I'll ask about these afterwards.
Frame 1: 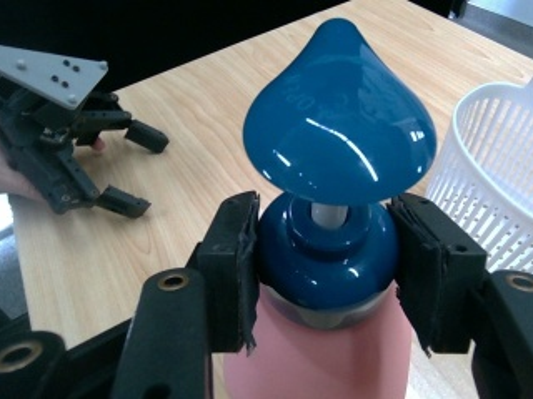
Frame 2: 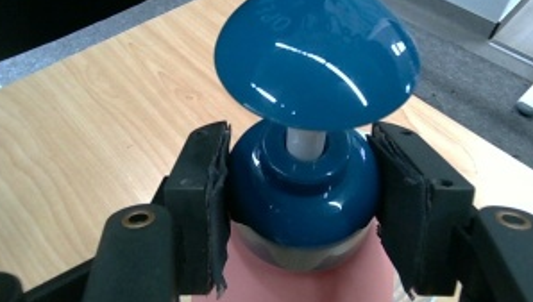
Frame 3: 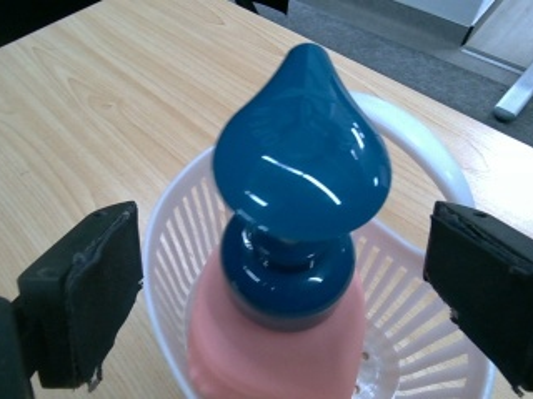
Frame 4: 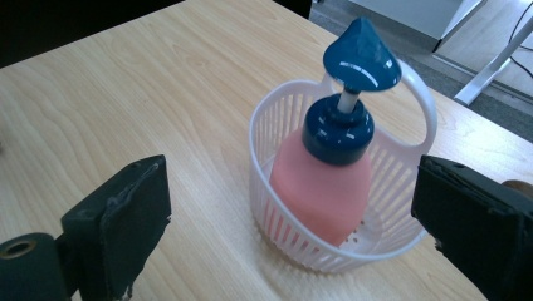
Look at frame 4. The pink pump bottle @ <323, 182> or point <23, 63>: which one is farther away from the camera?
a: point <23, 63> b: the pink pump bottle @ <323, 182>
a
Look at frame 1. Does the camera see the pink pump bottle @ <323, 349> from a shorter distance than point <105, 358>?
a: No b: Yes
a
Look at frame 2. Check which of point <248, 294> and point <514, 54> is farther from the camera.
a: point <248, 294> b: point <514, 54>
b
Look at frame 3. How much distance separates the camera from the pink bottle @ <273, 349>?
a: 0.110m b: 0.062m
a
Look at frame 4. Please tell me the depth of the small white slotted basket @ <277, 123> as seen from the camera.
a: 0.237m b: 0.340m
a
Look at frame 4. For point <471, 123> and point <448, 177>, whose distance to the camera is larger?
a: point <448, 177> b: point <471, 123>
b
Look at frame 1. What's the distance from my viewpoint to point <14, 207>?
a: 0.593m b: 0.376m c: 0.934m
b
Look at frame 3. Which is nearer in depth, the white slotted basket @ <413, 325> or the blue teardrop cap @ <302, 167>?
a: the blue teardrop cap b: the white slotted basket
a
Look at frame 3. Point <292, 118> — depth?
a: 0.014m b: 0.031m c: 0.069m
c
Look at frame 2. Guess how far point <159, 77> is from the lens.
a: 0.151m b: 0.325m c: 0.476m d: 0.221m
c
